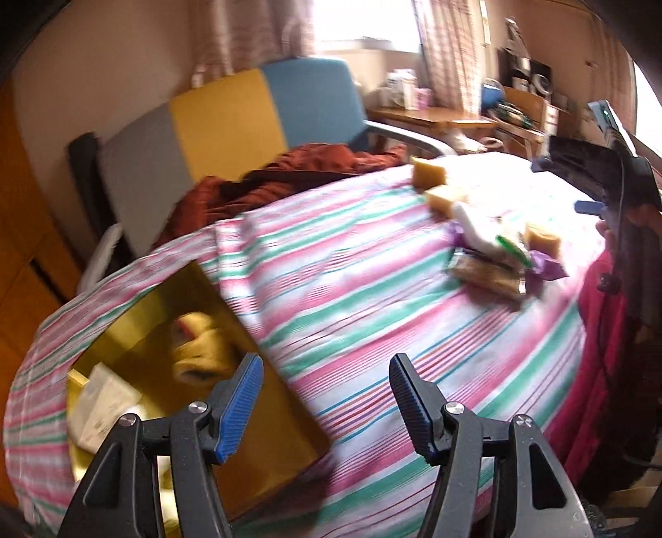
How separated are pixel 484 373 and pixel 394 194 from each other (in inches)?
13.92

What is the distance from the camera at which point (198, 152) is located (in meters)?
0.773

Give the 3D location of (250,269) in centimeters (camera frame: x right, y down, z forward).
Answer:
(-10.8, -2.8, 35.7)

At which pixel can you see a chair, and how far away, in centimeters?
[232, 111], 74.3 centimeters

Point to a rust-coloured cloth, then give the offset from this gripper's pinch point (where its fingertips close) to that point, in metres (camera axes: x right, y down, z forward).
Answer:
(289, 169), offset (-0.088, -0.326, 0.444)

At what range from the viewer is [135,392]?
0.763ft

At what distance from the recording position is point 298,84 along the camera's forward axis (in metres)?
0.772

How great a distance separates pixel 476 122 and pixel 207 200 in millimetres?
1193

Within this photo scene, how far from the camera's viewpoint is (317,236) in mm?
376

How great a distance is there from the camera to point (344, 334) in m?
0.249

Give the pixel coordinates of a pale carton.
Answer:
(103, 406)

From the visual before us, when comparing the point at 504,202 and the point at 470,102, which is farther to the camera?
the point at 470,102

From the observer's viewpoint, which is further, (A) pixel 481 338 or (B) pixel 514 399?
(A) pixel 481 338

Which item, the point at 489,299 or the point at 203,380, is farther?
the point at 489,299

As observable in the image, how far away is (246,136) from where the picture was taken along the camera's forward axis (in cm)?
80.7

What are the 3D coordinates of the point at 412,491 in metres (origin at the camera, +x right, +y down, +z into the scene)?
(0.066, 0.154, 0.138)

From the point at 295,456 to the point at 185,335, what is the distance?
15.0 cm

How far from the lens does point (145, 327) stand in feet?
0.942

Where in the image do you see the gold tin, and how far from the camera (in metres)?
[289,438], 0.188 metres

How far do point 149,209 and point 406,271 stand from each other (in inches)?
38.77

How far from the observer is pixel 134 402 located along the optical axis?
0.710 feet
